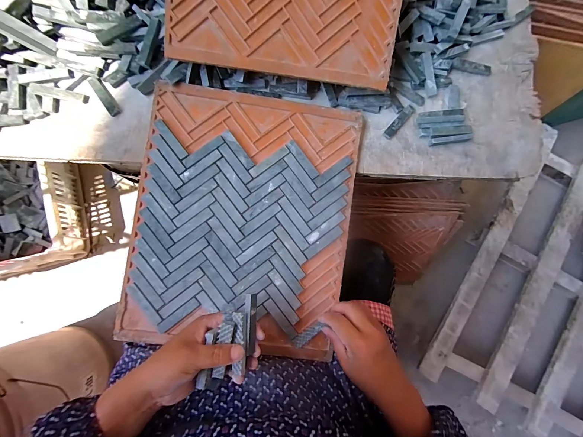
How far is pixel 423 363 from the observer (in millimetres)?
744

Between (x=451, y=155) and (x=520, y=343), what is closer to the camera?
(x=451, y=155)

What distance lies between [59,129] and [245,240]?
306mm

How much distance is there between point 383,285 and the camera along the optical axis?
47.1 centimetres

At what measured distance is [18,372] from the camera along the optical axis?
1.668ft

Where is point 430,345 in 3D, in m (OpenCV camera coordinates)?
(0.412, 0.376, 0.756)

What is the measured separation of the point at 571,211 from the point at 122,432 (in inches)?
48.42

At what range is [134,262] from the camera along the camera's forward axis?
1.181 feet

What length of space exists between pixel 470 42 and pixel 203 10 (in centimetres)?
39.3

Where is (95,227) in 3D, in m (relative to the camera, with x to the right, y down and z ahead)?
(-0.614, 0.029, 0.800)

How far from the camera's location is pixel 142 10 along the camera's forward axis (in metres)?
0.362

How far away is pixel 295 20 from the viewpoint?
0.332 metres

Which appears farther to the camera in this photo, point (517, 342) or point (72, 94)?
point (517, 342)

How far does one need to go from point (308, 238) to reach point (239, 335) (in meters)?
0.158

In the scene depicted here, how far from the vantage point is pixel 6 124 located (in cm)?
34.3

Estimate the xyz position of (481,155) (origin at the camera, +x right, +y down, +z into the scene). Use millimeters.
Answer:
(289, -96, 388)

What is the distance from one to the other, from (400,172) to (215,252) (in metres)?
0.300

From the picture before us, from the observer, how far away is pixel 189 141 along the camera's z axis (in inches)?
14.47

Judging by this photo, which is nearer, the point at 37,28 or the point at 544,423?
the point at 37,28

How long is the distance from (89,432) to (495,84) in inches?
26.57

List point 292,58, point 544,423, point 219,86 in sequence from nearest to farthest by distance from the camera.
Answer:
point 292,58 → point 219,86 → point 544,423

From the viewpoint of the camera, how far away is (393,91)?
390mm

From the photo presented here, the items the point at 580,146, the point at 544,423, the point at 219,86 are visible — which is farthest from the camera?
the point at 580,146
